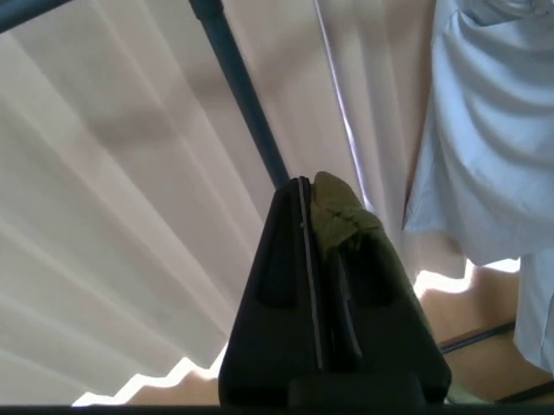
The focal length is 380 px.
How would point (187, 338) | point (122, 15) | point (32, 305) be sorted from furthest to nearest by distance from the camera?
point (187, 338), point (32, 305), point (122, 15)

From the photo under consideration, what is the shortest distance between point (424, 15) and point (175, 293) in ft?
2.23

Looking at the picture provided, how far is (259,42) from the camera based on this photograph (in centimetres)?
48.5

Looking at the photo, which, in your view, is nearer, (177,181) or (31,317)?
(177,181)

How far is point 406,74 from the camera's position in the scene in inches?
21.65

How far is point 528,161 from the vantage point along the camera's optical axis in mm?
458

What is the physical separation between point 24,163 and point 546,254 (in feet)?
2.49

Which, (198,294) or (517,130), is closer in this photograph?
(517,130)

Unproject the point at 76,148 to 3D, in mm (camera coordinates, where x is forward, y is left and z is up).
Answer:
(539, 282, 84)

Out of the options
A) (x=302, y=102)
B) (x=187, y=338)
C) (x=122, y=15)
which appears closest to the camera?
(x=122, y=15)

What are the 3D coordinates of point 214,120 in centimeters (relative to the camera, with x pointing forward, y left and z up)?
(55.0, 9.0, 12.7)

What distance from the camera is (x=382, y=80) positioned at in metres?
0.55

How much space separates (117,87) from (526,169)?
0.53 metres

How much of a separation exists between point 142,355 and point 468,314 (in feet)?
2.79

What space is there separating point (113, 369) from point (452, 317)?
2.936ft

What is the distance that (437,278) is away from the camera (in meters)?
1.02

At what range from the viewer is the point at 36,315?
0.77m

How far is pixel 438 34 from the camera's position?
47.5 centimetres

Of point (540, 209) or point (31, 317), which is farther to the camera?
point (31, 317)

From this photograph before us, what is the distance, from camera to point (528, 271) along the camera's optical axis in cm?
58.9

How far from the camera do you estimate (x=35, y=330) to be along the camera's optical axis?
0.80 metres

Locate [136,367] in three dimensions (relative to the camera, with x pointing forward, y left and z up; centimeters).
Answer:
(99.0, 36.4, -41.6)

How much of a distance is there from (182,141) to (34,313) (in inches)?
19.94
